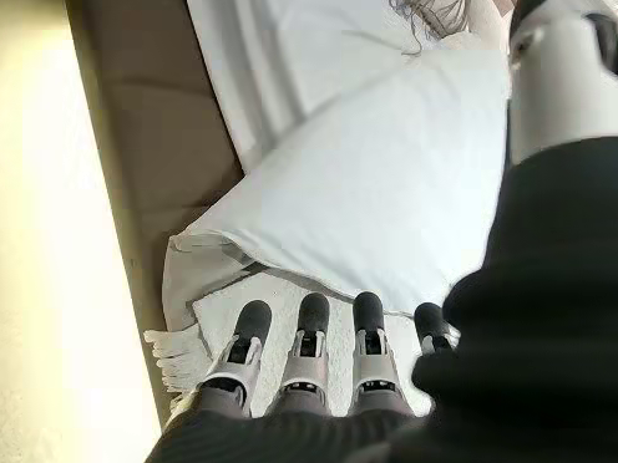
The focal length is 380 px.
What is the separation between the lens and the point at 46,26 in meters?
0.75

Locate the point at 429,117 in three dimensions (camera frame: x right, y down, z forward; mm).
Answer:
(205, -194, 635)

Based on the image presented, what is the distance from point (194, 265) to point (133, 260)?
112mm

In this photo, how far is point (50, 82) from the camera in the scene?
28.50 inches

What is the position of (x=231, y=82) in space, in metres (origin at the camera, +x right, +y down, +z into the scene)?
(-0.132, -0.259, 0.674)

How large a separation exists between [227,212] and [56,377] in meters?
0.38

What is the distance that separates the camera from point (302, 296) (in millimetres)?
493

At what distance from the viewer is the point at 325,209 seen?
0.47 metres

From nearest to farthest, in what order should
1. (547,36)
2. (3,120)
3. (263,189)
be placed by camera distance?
1. (547,36)
2. (263,189)
3. (3,120)

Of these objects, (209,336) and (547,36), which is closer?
(547,36)

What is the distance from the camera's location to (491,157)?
0.71 metres

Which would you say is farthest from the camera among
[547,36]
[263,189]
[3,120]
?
[3,120]

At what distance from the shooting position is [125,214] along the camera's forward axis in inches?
22.01

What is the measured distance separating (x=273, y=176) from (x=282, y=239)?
8.3 cm

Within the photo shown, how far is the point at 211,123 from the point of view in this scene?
2.156ft

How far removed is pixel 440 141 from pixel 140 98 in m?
0.48

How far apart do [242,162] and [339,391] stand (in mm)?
390

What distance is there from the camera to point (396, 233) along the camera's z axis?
50.0 cm

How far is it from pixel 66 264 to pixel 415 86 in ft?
2.11

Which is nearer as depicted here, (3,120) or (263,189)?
(263,189)

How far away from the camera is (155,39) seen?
651 millimetres

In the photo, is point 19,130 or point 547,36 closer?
point 547,36

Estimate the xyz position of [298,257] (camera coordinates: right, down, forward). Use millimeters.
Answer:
(-11, 29, 458)
